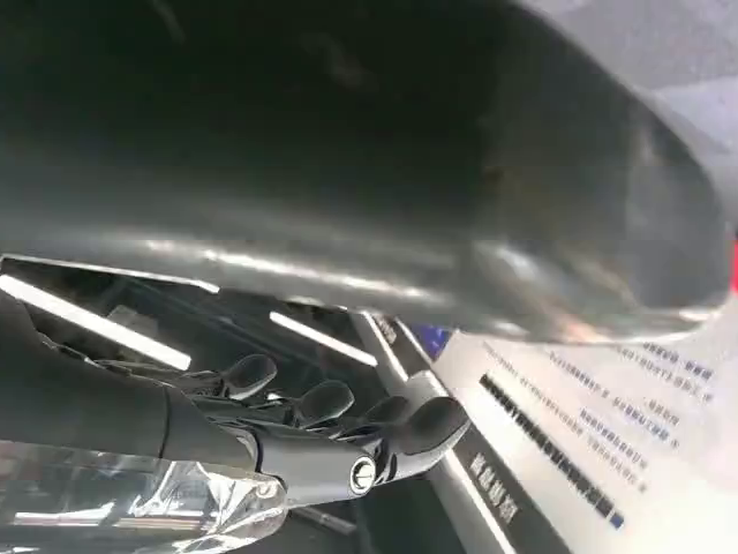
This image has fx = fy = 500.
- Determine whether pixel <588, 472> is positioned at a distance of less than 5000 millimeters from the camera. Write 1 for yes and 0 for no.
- 1
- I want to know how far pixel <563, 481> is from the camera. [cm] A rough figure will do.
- 296 centimeters
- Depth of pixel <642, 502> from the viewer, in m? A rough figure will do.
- 2.54 meters
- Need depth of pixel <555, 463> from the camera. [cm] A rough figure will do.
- 305 centimeters
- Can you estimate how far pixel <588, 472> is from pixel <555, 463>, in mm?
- 238 millimeters
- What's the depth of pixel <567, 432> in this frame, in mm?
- 3054 millimeters
